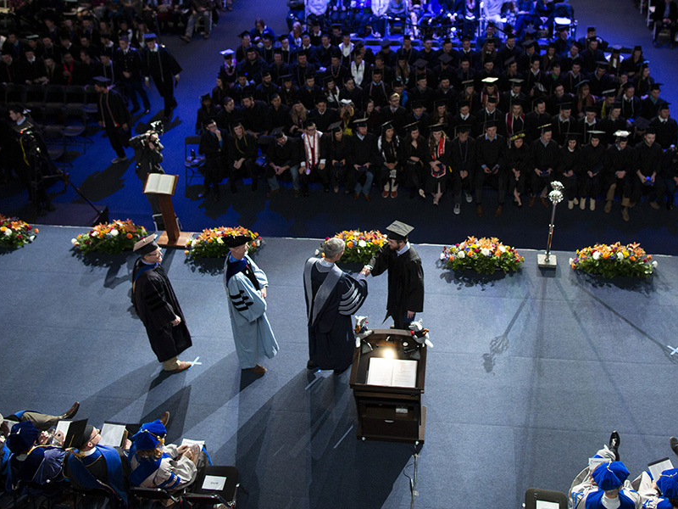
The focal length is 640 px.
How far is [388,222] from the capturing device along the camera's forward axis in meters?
9.69

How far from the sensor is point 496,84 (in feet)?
39.4

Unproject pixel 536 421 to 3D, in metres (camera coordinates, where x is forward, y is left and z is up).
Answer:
(5.81, -1.83, -1.55)

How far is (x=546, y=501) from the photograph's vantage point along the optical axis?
468cm

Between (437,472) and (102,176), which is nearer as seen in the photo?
(437,472)

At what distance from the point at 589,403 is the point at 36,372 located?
219 inches

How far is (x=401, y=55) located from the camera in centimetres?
1340

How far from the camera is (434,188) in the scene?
998 cm

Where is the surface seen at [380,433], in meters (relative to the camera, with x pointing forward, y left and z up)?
(5.72, -0.38, -1.59)

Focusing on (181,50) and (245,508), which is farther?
(181,50)

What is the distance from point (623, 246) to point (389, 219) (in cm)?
348

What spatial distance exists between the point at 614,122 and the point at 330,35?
7133 millimetres

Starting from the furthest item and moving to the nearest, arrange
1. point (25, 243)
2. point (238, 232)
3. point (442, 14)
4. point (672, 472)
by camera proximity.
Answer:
point (442, 14) > point (25, 243) > point (238, 232) > point (672, 472)

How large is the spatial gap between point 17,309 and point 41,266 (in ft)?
2.84

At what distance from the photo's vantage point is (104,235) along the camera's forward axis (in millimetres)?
8600

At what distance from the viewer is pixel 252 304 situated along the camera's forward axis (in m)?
6.06

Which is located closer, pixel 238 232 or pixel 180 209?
pixel 238 232

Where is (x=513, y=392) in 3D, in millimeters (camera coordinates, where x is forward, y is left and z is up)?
(6143, -1702, -1347)

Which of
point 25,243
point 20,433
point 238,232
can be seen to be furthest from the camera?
point 25,243

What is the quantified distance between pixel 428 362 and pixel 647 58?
11.3m

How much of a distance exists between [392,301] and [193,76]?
33.2 feet

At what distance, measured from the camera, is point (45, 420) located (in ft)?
18.5

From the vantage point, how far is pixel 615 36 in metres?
15.1
